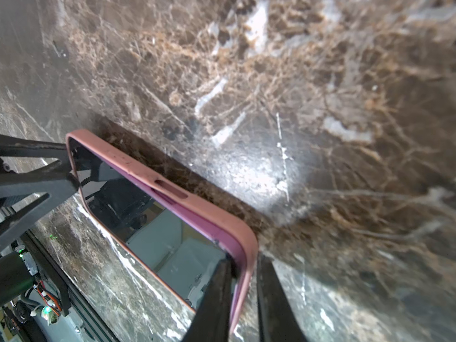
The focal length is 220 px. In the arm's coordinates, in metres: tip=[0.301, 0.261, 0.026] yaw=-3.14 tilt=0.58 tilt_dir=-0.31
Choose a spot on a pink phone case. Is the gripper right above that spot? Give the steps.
Pink phone case: pixel (223, 229)
Going straight down, the gripper lands at: (242, 270)
Gap right in the image: about -0.011 m
Gap up in the image: about 0.014 m
Image right, in the arm's axes = (cos(yaw), sin(yaw)) = (cos(-3.14), sin(-3.14)) = (-1.000, -0.002)
Image up, in the arm's axes = (-sin(yaw), cos(yaw)) = (0.002, -1.000)
Move = gap right * image right + gap up * image up = -0.011 * (-1.000, -0.002) + 0.014 * (0.002, -1.000) = (0.011, -0.014) m
Goal = tip + move = (0.301, 0.261) + (0.011, -0.014) = (0.312, 0.247) m
Distance to move = sqrt(0.011^2 + (-0.014)^2) = 0.018 m
Lined up (within 0.02 m)? 0.018 < 0.02, so yes
